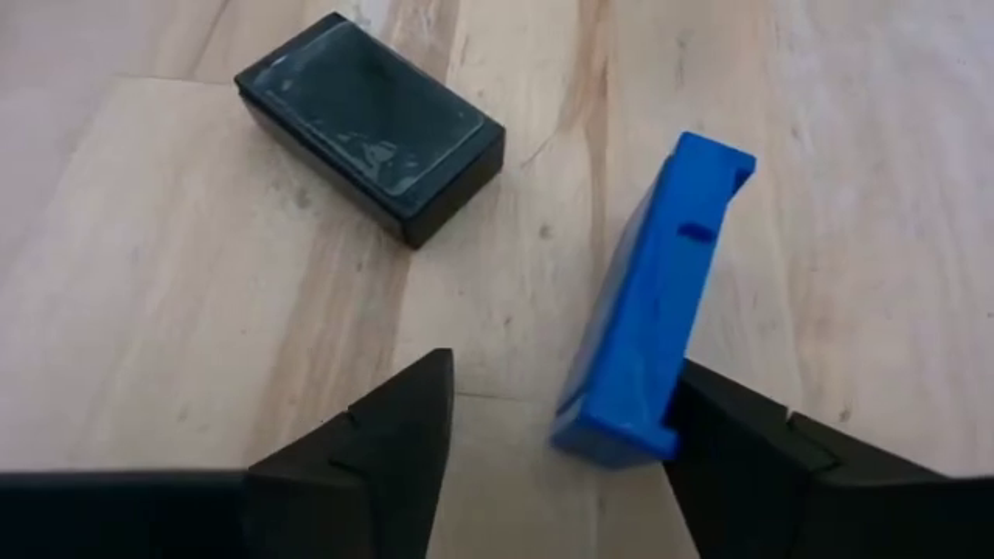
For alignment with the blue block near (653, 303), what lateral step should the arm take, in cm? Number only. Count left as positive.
-1.3
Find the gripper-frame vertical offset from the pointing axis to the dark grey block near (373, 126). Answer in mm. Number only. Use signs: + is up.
49
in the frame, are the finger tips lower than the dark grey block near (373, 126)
yes
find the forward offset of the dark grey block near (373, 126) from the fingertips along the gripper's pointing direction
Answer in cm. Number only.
2.3
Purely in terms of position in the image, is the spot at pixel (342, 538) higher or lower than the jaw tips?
lower
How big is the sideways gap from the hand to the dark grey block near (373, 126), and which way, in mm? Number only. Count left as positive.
39
